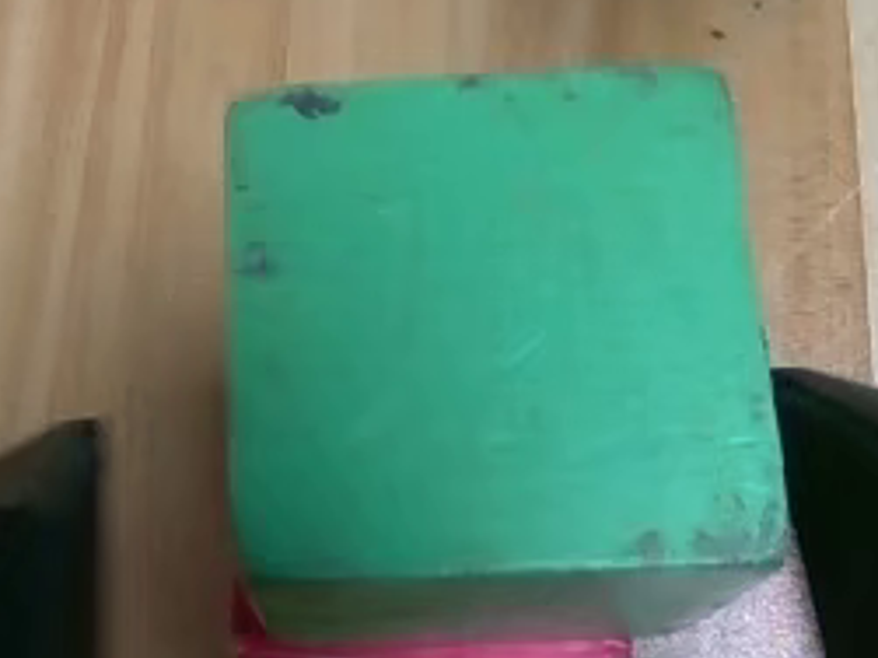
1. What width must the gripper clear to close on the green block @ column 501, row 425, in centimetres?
Around 4.1 cm, I'd say.
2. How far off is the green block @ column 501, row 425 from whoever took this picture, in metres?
Its depth is about 0.104 m.
